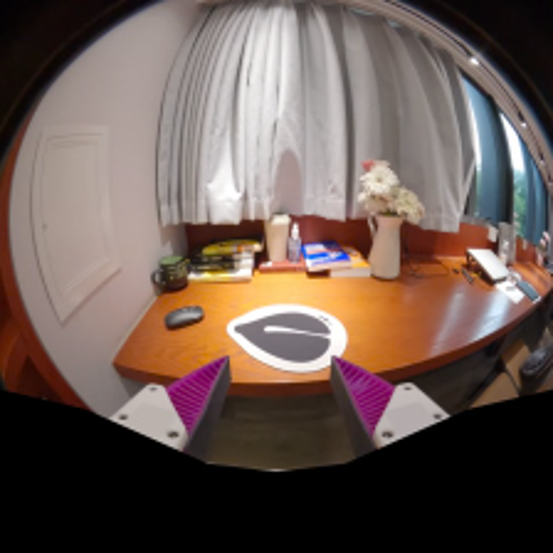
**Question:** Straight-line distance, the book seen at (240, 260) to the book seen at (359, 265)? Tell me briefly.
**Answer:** Roughly 15.8 in in a straight line.

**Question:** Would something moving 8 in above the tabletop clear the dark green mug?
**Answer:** Yes

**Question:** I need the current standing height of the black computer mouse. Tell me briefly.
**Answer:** It stands 1.2 in high.

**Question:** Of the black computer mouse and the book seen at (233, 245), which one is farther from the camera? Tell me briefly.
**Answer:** The book lies farther out.

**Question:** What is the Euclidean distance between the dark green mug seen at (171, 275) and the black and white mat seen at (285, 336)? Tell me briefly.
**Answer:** Approximately 15.6 in.

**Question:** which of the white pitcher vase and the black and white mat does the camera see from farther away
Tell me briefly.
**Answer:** The white pitcher vase, by depth.

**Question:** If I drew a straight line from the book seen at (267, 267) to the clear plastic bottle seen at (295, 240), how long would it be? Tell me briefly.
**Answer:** Looks like 5.2 in.

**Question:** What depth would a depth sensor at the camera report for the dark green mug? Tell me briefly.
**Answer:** I'd say 23.9 in.

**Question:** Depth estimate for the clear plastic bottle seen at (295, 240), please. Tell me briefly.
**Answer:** It's about 28.5 in away.

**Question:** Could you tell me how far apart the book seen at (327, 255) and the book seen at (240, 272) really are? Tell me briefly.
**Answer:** Around 11.9 in.

